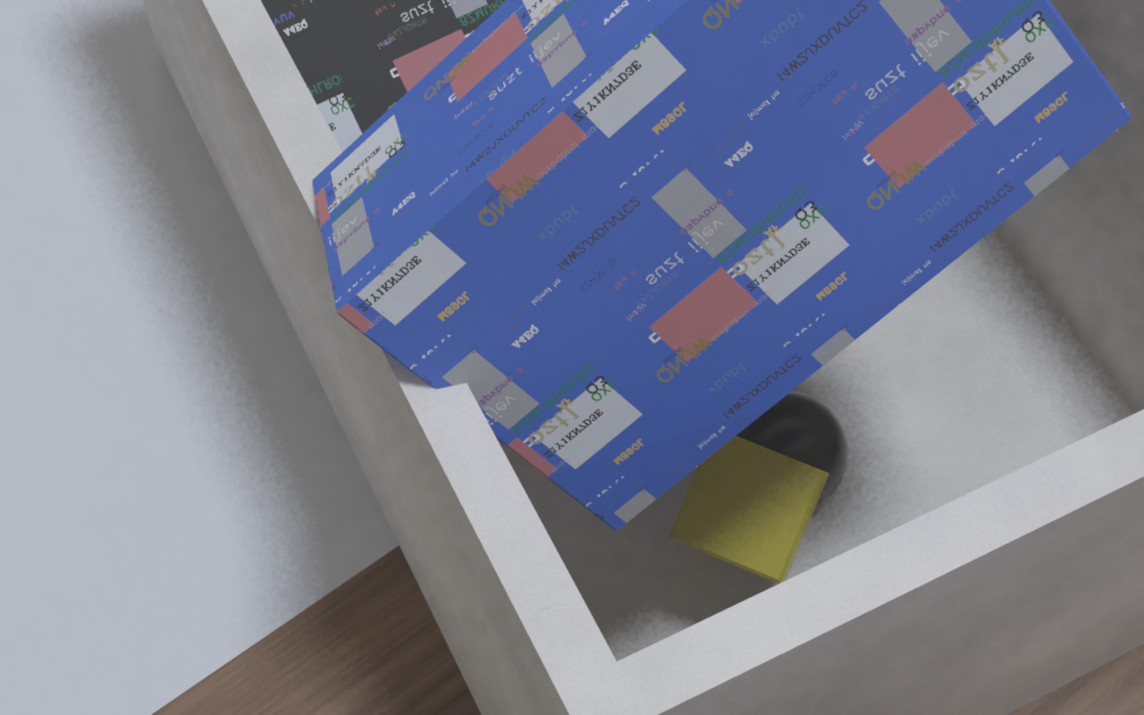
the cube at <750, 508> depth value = 485 millimetres
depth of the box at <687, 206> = 369 millimetres
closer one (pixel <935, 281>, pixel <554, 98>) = Pixel <554, 98>
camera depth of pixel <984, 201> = 386 millimetres
